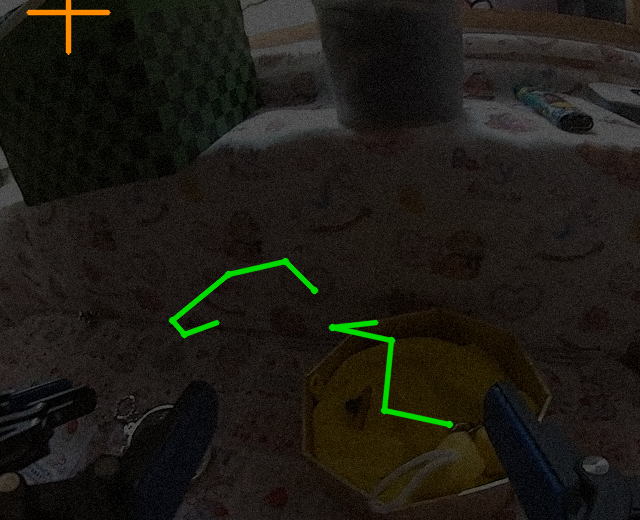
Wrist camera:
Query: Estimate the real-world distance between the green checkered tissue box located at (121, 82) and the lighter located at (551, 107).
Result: 23.4 centimeters
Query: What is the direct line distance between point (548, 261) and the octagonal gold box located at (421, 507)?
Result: 14.7 centimeters
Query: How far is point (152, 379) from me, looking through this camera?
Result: 26.7 centimeters
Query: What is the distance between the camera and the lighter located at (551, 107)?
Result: 17.7 centimeters
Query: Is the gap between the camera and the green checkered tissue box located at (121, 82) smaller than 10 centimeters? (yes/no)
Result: No
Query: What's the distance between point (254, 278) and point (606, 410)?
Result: 24.8 centimeters
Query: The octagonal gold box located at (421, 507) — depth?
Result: 12.6 centimeters
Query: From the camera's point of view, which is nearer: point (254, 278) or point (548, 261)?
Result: Point (548, 261)
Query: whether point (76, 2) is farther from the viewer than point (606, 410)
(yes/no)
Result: No
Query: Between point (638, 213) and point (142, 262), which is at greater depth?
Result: Point (142, 262)
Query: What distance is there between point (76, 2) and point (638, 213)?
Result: 32.5 centimeters
